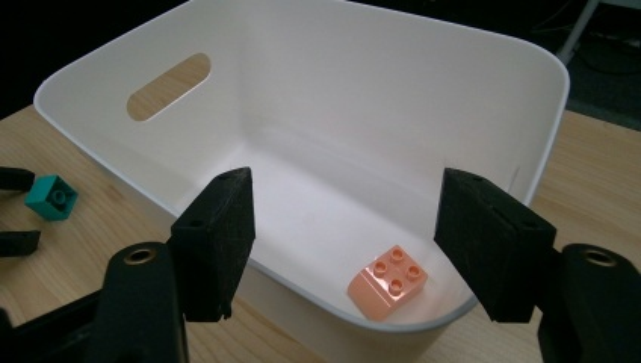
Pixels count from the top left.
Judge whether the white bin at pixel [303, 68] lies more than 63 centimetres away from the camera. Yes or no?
No
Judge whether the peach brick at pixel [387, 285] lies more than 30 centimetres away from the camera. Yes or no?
No
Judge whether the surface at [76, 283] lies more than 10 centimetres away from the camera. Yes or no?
Yes
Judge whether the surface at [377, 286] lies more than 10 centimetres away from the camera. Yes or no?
Yes
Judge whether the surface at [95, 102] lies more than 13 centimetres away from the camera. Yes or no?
Yes
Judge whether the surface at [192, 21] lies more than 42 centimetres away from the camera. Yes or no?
No
